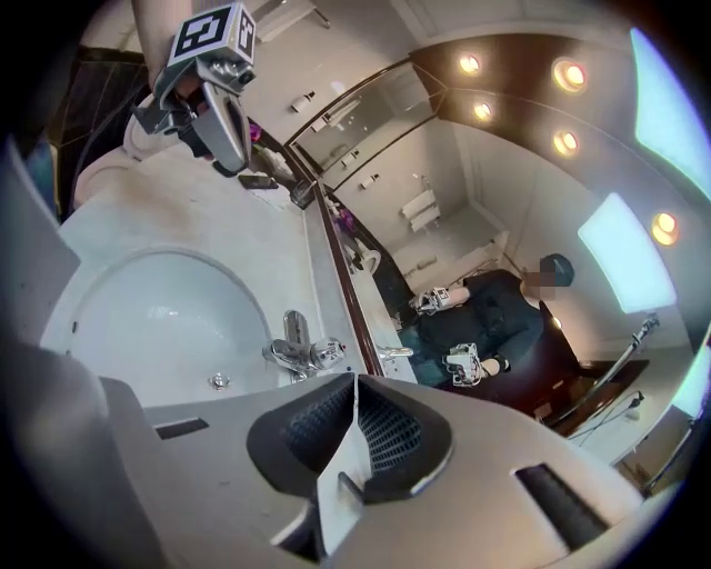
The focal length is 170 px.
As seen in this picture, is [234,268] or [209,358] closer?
[209,358]

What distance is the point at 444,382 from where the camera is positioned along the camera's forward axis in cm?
76.8

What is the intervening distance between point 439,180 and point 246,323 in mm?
1790

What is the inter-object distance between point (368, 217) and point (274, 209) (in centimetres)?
108.2

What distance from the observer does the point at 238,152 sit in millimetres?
125

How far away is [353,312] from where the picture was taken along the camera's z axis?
403mm

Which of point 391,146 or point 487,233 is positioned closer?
point 391,146

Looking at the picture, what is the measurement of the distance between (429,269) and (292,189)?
4.864 feet

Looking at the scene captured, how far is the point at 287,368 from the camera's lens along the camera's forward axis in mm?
298

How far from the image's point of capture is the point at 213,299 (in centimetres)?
25.1

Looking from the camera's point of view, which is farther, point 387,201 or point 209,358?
point 387,201

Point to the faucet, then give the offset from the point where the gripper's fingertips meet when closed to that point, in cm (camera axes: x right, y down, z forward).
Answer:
(292,351), offset (-9.7, 4.5, 13.7)

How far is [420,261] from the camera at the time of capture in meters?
1.769

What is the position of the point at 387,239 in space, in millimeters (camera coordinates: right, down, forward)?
(311, -554, 1768)

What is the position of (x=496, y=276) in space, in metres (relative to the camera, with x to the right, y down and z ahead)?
(0.752, -0.075, 0.759)

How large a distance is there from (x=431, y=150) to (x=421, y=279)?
1235 millimetres

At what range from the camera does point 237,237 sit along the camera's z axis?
0.359 meters

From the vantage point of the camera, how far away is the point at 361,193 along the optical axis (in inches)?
51.05
